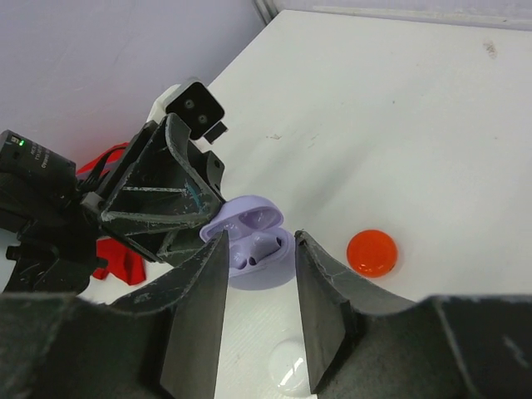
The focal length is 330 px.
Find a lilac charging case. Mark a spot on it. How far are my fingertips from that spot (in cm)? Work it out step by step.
Where the fingertips would meet: pixel (262, 237), depth ≈ 14.9 cm
Lilac charging case: pixel (259, 244), depth ≈ 16.1 cm
Ahead = object depth − fingertip depth = 16.1 − 14.9 = 1.2 cm
Right of the fingertips ≈ -0.1 cm
Down from the fingertips ≈ 0.5 cm
Total distance = √(ahead² + right² + down²) = √(1.2² + (-0.1)² + 0.5²) = 1.3 cm
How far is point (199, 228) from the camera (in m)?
0.176
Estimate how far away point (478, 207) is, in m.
0.309
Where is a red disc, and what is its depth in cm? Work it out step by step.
Pixel: (371, 249)
Opposite edges: (347, 253), (396, 253)
Size in the image = 396 − 347 = 49 px
Physical size ≈ 4.8 cm
Depth = focal length × physical size ÷ size in the image = 330 × 4.8 ÷ 49 = 32.3 cm
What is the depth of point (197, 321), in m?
0.076
